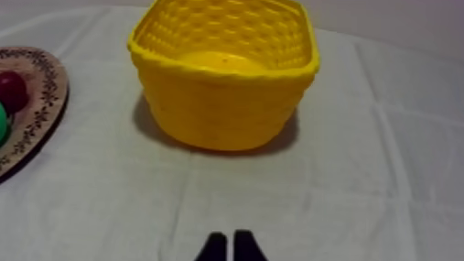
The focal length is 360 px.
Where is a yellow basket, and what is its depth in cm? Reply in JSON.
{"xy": [222, 47], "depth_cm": 48.1}
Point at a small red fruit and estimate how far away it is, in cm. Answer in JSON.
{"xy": [8, 88], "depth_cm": 33.8}
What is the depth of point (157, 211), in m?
0.30
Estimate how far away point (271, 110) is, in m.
0.32
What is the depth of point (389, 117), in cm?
45.1
